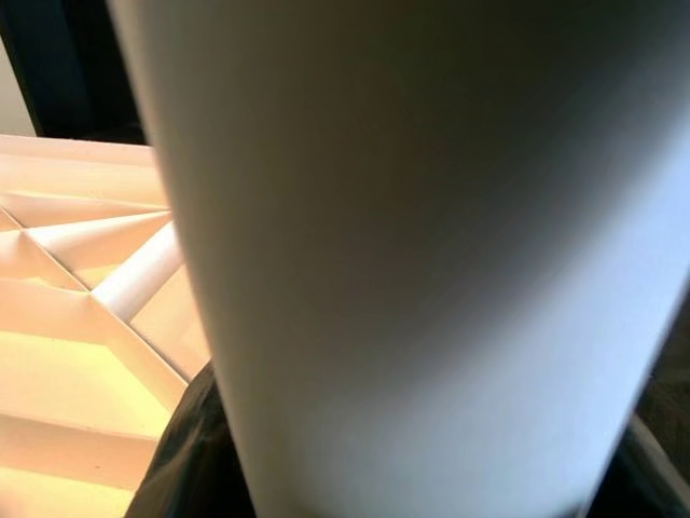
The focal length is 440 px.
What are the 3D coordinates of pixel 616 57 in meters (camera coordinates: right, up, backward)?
(0.025, 0.018, -0.040)

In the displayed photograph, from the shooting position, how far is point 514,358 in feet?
0.172

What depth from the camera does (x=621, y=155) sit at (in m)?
0.044

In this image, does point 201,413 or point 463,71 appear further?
point 201,413

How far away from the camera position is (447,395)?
54mm

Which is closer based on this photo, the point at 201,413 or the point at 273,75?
the point at 273,75

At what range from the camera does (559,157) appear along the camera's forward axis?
0.141 ft

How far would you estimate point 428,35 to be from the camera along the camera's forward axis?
3.9cm

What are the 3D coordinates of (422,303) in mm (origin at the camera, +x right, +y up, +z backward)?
(9, -6, -49)

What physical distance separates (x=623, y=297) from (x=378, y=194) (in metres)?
0.033

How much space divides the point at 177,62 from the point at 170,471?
0.164 ft

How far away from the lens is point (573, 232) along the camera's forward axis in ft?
0.153

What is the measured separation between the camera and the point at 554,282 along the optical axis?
1.92 inches

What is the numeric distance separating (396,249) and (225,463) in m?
0.039

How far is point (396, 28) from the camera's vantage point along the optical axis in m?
0.039

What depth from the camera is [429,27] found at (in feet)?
0.126

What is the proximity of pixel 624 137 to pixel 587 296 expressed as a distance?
1.8 centimetres

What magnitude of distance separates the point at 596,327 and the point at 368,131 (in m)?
0.037

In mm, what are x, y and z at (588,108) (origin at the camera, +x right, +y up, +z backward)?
(23, 14, -41)

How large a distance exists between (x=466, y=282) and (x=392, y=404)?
18 mm
